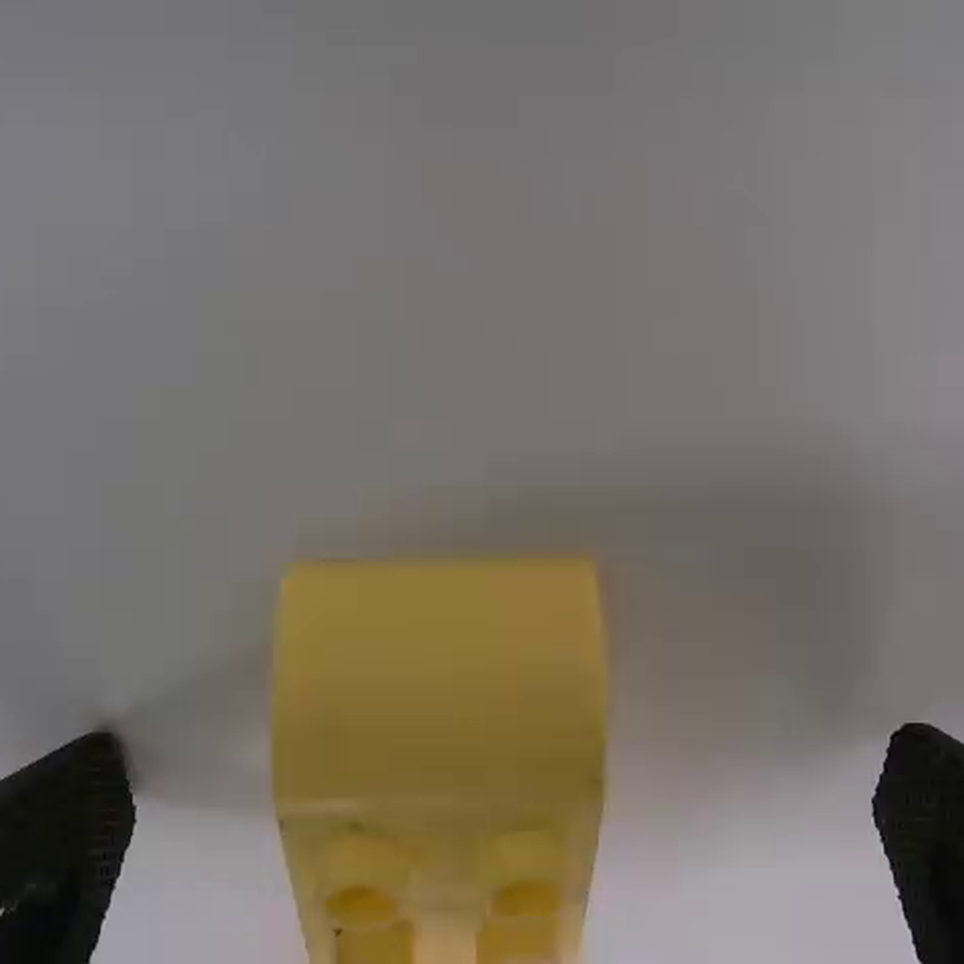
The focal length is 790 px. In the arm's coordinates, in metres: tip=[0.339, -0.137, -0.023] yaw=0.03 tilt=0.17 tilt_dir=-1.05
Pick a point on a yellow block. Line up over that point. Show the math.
Yellow block: pixel (440, 693)
Where the gripper would land: (507, 774)
Gap right in the picture ≈ -0.006 m
Gap up in the picture ≈ 0.021 m
Picture right, in the arm's axes = (cos(yaw), sin(yaw)) = (cos(0.03), sin(0.03)) = (1.000, 0.030)
Picture up, in the arm's axes = (-sin(yaw), cos(yaw)) = (-0.030, 1.000)
Move = gap right × picture right + gap up × picture up = -0.006 × (1.000, 0.030) + 0.021 × (-0.030, 1.000) = (-0.007, 0.021) m
New position = tip + move = (0.339, -0.137) + (-0.007, 0.021) = (0.332, -0.116) m
Length of the move = √((-0.007)² + 0.021²) = 0.022 m
Lined up to begin with (within 0.02 m)? 0.022 ≥ 0.02, so no
